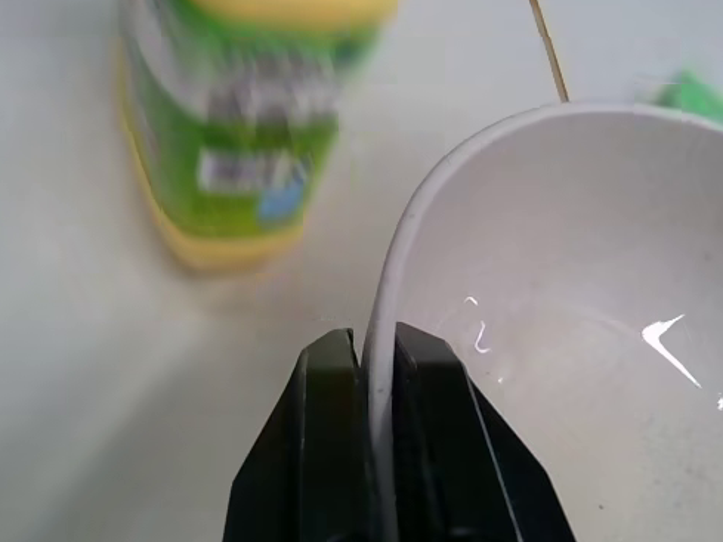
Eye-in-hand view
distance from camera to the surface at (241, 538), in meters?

0.059 m

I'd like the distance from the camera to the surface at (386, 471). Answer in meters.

0.072 m

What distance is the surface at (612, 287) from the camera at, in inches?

6.2 in

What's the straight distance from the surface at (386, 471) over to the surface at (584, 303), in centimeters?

10.1 cm

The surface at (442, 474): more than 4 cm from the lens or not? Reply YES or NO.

YES

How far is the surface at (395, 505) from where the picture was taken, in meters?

0.070 m

